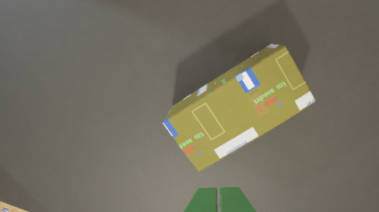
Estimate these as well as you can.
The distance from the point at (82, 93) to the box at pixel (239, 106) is 5.8 inches.
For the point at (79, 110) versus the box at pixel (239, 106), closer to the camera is the box at pixel (239, 106).
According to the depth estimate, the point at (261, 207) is 10.0 inches from the camera.
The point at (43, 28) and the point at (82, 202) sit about 7.3 inches from each other.
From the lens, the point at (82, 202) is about 10.7 inches away.
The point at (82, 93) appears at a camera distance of 9.4 inches.
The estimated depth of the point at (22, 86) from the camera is 9.6 inches.
